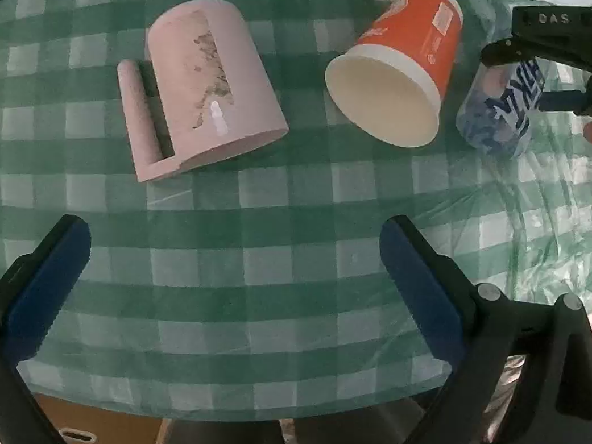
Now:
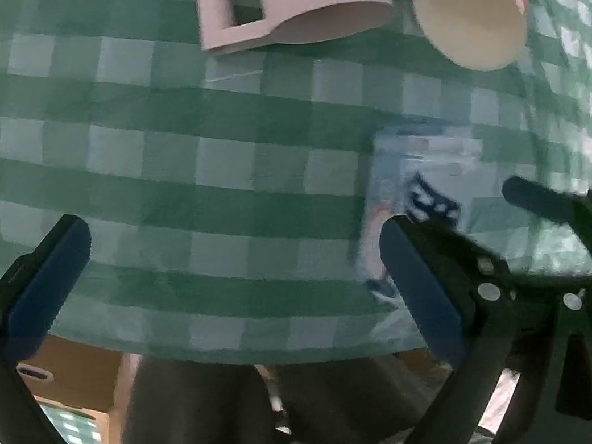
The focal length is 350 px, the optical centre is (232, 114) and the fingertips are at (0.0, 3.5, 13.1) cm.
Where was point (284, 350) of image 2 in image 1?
[254, 409]
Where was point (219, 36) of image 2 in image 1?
[147, 171]
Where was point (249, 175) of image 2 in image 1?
[195, 275]
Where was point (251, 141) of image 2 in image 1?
[192, 248]
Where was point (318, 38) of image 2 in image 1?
[231, 156]
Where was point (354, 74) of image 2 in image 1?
[278, 178]
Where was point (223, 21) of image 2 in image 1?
[149, 157]
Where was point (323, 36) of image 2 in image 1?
[234, 154]
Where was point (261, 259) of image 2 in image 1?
[215, 339]
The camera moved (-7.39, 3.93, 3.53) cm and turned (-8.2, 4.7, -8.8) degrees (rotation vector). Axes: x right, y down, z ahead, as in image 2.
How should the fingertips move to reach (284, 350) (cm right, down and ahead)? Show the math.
Match in image 1: (254, 409)
Lens distortion: too large to triangulate
Estimated depth ≈ 20.9 cm
Right of the camera ≈ 3.7 cm
Down from the camera ≈ 17.0 cm
From the fingertips = (right, down, depth) − fingertips = (3.7, 17.0, 20.9) − (0.0, 3.5, 13.1) = (3.7, 13.5, 7.8) cm
Would the fingertips close on that exact spot? no
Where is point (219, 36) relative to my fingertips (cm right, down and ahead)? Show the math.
Match in image 1: (147, 171)
Lens distortion: small
Corrected for the turn = (147, 171) rotated by (8.2, -4.7, 8.8) degrees = (113, 105)
Parallax in x = 113 − 219 = -106 px
Pixels from centre = 113 − 232 = -119 px
Depth = (focal length × move right − pixels from centre × move ahead) / parallax = (350 × (-7.39) − (-119) × 3.53) / (-106) = (-2586.5 − (-420.07)) / (-106) = -2166.43 / (-106) = 20.4 cm
Right of the camera = (x − centre x) × depth / focal length = (219 − 232) × 20.4 / 350 = -0.8 cm
Down from the camera = (y − centre y) × depth / focal length = (36 − 114) × 20.4 / 350 = -4.5 cm
From the fingertips = (right, down, depth) − fingertips = (-0.8, -4.5, 20.4) − (0.0, 3.5, 13.1) = (-0.8, -8.0, 7.3) cm
Would the fingertips close on that exact spot? no
